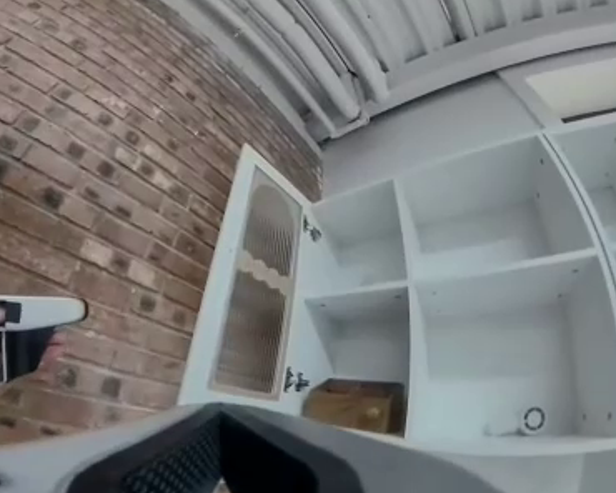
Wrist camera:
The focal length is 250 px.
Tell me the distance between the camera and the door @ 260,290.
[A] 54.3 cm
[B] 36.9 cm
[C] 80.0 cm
A
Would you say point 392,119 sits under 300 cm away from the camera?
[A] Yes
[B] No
A
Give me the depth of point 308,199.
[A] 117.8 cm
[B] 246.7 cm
A
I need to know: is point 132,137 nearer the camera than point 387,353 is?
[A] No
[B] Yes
B
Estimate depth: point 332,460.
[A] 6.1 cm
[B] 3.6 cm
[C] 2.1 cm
A
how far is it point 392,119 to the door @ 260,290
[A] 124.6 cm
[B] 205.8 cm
A
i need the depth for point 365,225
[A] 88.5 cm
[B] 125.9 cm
A
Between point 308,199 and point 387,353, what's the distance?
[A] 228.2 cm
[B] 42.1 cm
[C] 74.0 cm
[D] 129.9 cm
C
